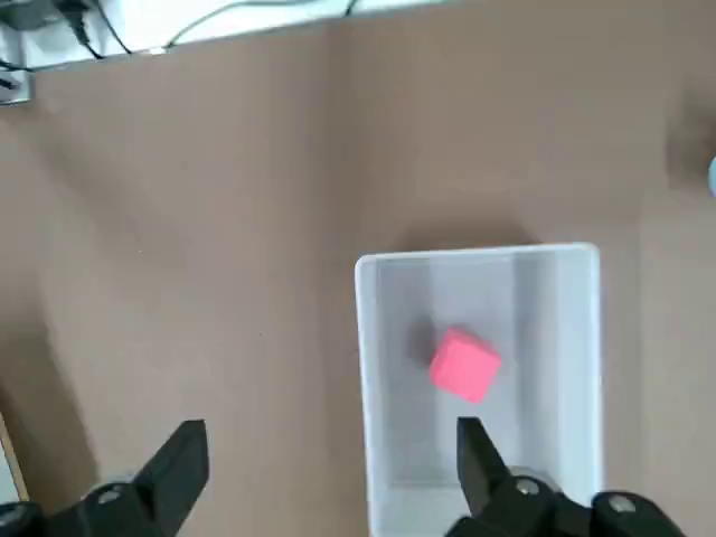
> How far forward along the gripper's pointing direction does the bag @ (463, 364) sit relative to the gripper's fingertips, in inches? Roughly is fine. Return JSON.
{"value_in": 13}
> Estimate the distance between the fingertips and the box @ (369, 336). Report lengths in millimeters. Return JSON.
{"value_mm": 329}
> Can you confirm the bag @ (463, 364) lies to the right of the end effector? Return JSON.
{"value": true}
